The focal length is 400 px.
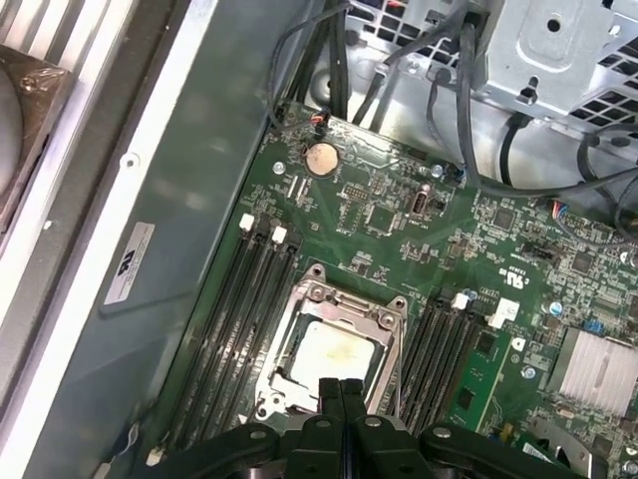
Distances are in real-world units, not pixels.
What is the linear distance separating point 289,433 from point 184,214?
0.341 feet

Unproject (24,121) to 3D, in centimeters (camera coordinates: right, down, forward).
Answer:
(-19.7, -8.2, 26.3)

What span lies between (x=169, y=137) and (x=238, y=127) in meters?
0.099

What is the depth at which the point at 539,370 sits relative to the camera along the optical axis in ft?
0.820

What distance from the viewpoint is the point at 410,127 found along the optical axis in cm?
26.8

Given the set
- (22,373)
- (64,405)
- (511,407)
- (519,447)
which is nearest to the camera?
(22,373)

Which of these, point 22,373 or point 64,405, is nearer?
point 22,373

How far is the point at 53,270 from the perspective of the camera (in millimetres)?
98

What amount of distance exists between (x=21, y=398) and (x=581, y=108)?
31.4cm

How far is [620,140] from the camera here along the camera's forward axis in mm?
267

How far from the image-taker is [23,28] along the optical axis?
0.273 metres

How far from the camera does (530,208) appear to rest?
25.4 cm

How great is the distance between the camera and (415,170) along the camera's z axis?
0.253 m

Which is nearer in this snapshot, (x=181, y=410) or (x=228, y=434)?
(x=228, y=434)

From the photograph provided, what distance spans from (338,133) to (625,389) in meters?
0.238

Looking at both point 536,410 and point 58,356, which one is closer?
point 58,356

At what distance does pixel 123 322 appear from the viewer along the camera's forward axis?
6.03 inches

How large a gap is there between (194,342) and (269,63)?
0.553ft

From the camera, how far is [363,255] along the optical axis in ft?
0.820

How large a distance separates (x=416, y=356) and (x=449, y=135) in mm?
148

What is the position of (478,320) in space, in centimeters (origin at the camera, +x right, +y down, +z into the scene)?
(10.0, 4.7, 24.3)

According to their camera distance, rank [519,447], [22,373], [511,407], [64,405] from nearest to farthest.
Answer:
[22,373]
[64,405]
[519,447]
[511,407]

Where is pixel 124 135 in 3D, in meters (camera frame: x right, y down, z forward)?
(-0.049, -0.028, 0.101)
